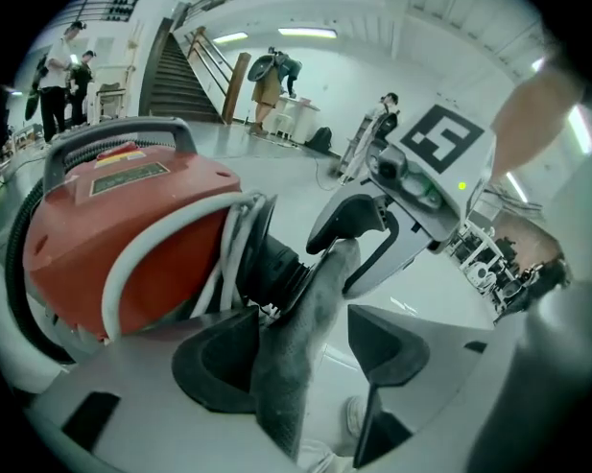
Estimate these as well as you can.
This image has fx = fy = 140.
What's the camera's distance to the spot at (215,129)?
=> 1.22 meters.
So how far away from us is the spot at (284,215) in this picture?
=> 0.90 meters.
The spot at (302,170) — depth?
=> 1.32 meters.
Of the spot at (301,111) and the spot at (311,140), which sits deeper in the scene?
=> The spot at (311,140).
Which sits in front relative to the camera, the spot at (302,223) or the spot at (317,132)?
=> The spot at (302,223).
